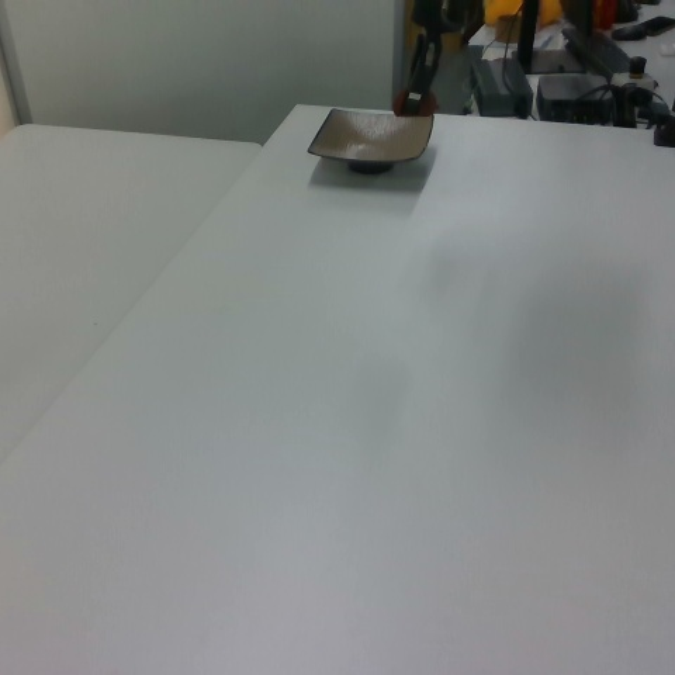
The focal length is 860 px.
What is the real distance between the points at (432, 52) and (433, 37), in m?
0.02
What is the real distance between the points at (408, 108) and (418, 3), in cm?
15.0
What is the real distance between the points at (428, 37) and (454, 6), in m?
0.05
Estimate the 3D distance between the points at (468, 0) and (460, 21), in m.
0.03
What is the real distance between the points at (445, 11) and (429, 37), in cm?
3.8
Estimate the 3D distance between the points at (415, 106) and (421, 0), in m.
0.15
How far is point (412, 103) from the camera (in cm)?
125.1
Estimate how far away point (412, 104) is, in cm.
125.4
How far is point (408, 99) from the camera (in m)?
1.25
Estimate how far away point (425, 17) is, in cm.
116.4
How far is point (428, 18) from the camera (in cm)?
116.3
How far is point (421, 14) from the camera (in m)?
1.17
